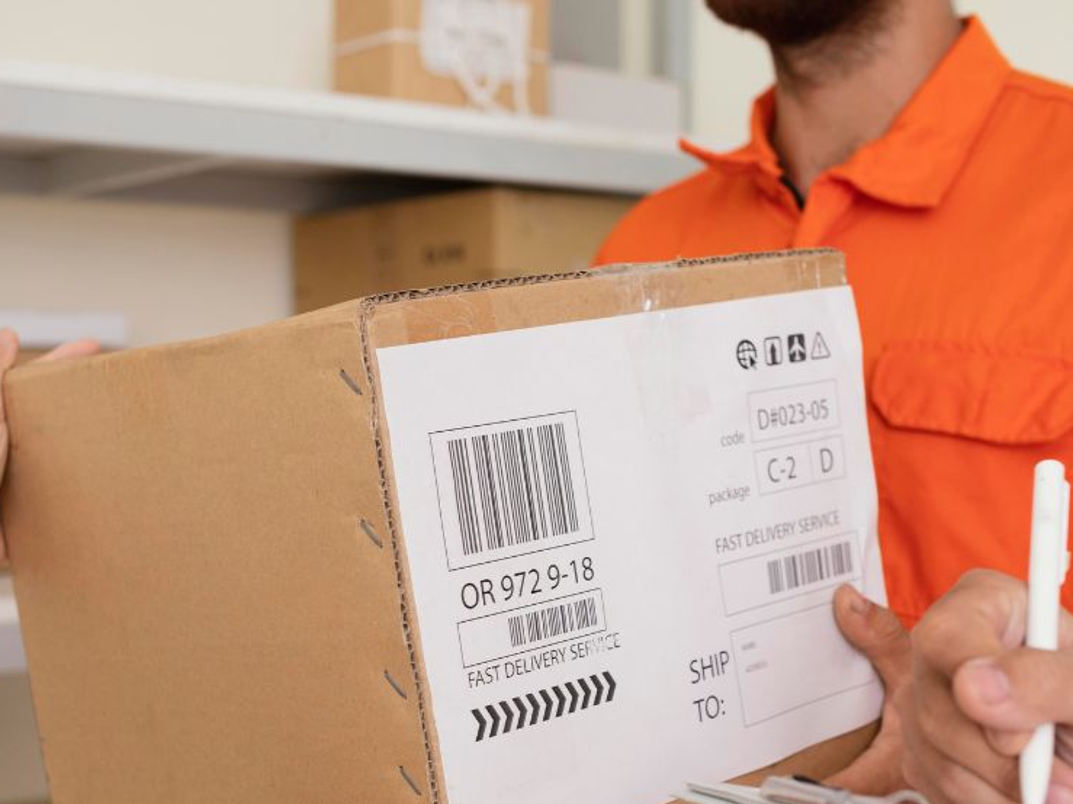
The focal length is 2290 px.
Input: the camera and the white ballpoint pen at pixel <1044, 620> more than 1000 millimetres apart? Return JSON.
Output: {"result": false}
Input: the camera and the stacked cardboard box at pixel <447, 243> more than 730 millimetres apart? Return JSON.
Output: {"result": true}
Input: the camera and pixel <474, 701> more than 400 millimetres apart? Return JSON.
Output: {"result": true}
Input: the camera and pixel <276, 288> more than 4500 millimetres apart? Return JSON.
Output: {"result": false}
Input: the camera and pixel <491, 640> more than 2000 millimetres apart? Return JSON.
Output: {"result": false}
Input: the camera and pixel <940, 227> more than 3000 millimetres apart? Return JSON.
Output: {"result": false}
